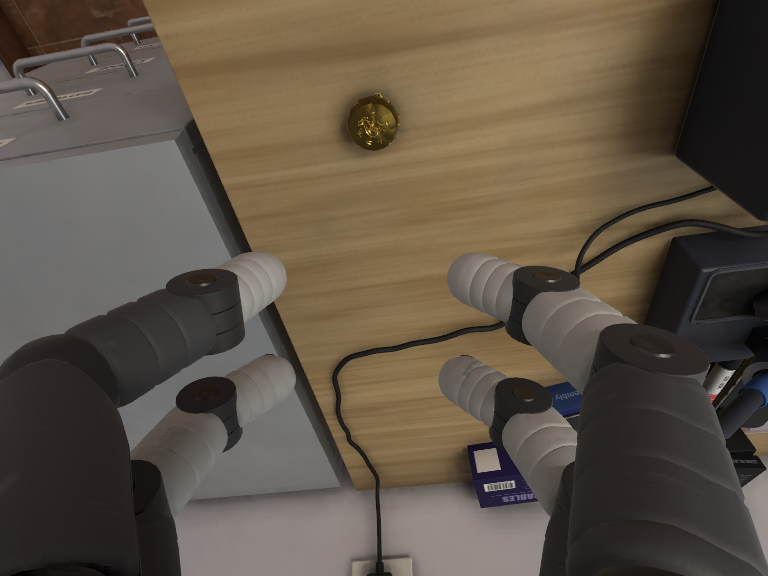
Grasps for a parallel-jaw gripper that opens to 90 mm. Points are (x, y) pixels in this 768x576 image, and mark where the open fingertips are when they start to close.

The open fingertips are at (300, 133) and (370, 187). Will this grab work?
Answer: No

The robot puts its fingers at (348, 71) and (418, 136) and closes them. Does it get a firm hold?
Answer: Yes

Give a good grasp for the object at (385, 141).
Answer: [[332, 118], [414, 120]]

